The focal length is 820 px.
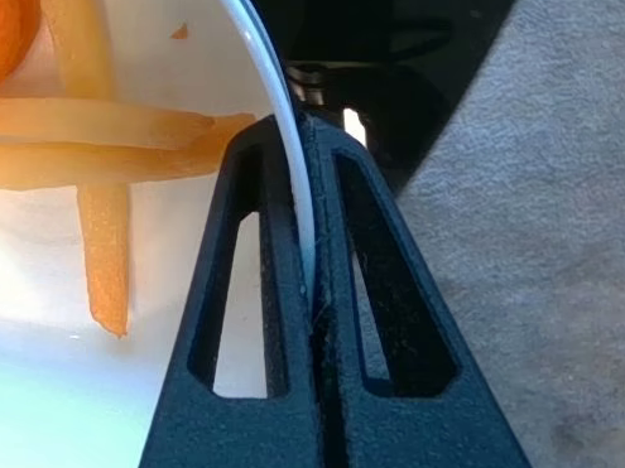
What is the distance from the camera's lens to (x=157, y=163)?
0.142 metres

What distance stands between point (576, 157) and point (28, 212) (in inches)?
26.76

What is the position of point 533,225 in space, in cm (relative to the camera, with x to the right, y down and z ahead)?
(20.5, -1.0, 79.1)

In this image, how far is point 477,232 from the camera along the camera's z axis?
31.22 inches

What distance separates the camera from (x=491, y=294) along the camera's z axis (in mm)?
814

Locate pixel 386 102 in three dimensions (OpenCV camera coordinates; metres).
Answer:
(0.026, -0.048, 0.296)

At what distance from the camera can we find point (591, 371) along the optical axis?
0.844 metres

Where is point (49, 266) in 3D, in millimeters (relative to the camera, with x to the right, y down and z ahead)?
(-54, 7, 162)

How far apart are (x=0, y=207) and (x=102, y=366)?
3.9cm

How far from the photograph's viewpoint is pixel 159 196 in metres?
0.153

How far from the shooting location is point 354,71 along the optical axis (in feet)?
0.960

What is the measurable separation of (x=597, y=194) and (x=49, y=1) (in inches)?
28.16

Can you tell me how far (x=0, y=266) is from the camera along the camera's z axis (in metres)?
0.163

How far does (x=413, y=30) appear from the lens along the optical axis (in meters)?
0.287

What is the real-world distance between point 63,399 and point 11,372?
0.012 metres

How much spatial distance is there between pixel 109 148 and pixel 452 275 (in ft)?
2.265

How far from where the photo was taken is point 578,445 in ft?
2.870

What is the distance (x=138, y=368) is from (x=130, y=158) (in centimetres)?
4.5
